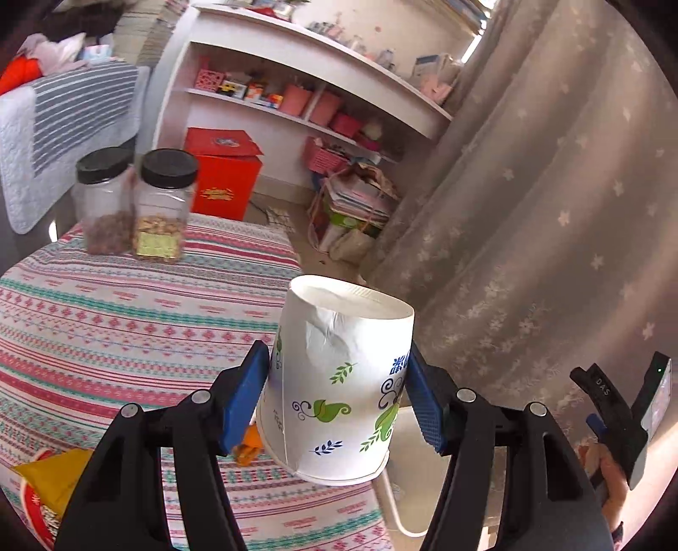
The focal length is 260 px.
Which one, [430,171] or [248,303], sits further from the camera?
[430,171]

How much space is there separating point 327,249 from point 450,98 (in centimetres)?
78.0

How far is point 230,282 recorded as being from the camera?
0.401 meters

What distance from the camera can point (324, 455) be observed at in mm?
87

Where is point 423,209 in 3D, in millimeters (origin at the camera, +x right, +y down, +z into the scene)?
(267, -212, 722)

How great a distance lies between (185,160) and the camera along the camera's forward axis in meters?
0.295

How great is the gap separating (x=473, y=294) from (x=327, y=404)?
56.2 centimetres

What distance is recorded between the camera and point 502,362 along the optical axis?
51.5cm

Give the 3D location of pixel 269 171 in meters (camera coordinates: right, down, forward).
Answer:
(-0.310, -0.522, 1.146)

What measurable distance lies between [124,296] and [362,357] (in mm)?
365

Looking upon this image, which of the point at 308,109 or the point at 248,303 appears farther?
the point at 308,109

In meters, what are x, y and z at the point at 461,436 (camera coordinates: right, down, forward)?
(0.035, 0.043, 0.056)

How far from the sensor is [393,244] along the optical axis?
2.882 feet

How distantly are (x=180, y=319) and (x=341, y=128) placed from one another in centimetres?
94.8

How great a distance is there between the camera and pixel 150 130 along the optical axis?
76.0cm

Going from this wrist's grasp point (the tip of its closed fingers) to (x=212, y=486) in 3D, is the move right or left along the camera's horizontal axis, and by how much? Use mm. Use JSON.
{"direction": "left", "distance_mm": 27}

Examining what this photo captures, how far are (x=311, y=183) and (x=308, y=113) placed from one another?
428mm

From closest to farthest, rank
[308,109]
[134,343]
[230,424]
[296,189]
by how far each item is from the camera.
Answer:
[230,424]
[134,343]
[308,109]
[296,189]

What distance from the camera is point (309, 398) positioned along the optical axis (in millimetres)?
87

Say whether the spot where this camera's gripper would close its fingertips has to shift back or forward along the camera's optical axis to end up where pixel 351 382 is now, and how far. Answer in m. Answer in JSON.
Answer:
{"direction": "back", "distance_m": 0.046}

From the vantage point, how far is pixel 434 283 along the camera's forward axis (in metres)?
0.770

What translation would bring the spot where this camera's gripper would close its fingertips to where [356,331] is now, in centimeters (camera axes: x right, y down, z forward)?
(0.7, -1.8, -4.7)

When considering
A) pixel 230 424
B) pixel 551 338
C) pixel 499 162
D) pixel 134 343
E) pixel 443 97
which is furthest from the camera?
pixel 443 97

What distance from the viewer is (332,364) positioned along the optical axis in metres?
0.084

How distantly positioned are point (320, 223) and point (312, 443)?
3.418 feet

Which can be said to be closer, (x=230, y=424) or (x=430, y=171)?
(x=230, y=424)

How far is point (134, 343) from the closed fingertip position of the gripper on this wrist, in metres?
0.281
